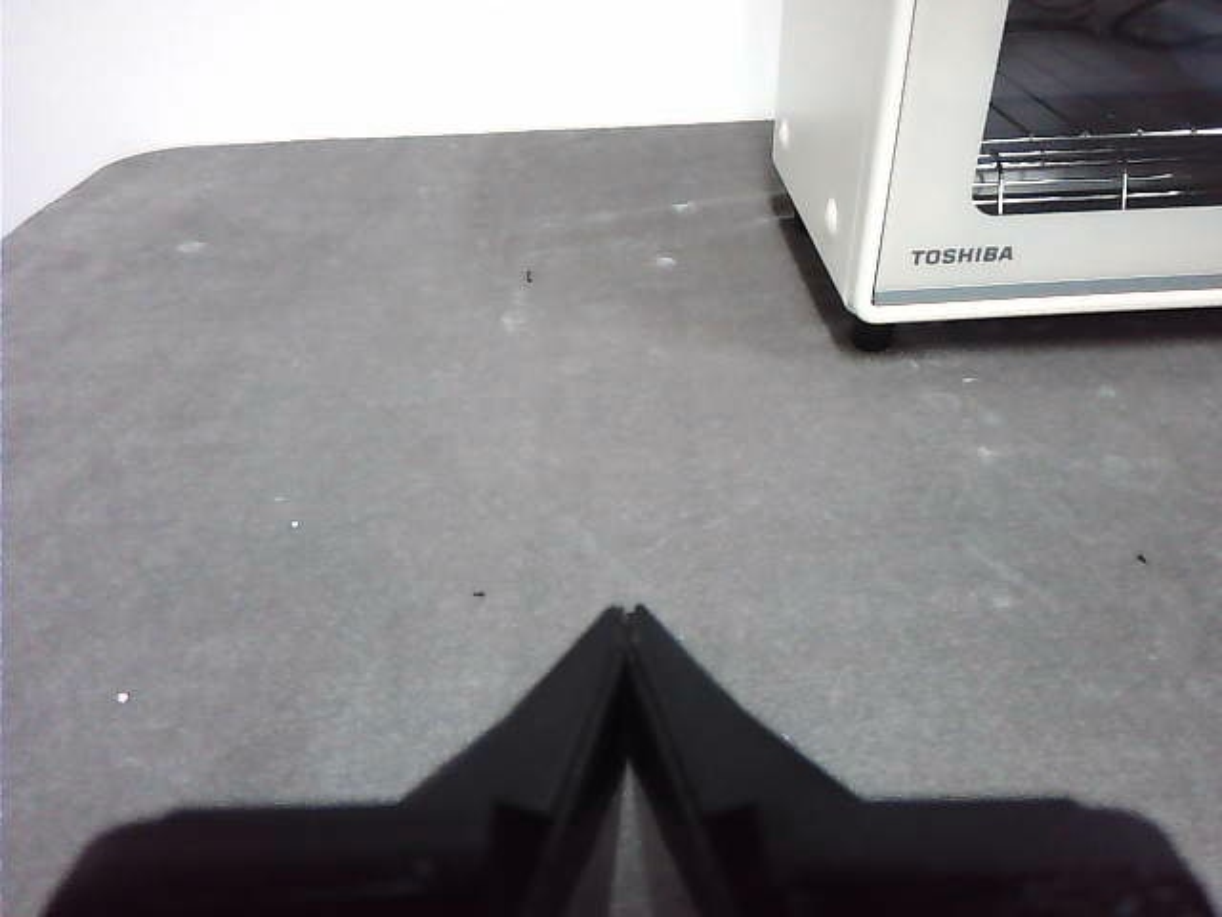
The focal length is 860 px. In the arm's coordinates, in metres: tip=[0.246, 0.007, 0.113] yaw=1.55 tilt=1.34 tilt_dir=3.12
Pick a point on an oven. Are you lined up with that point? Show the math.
Oven: pixel (1014, 155)
Going straight down, the gripper lands: below the image
Error right in the image ≈ 0.148 m
Error up in the image ≈ 0.252 m
Image right, in the arm's axes = (cos(yaw), sin(yaw)) = (cos(1.55), sin(1.55)) = (0.021, 1.000)
Image up, in the arm's axes = (-sin(yaw), cos(yaw)) = (-1.000, 0.021)
Move = error right * image right + error up * image up = 0.148 * (0.021, 1.000) + 0.252 * (-1.000, 0.021) = (-0.249, 0.153) m
Goal = tip + move = (0.246, 0.007) + (-0.249, 0.153) = (-0.003, 0.160) m
Distance to move = sqrt((-0.249)^2 + 0.153^2) = 0.292 m
Lined up (within 0.02 m)? 0.292 >= 0.02, so no
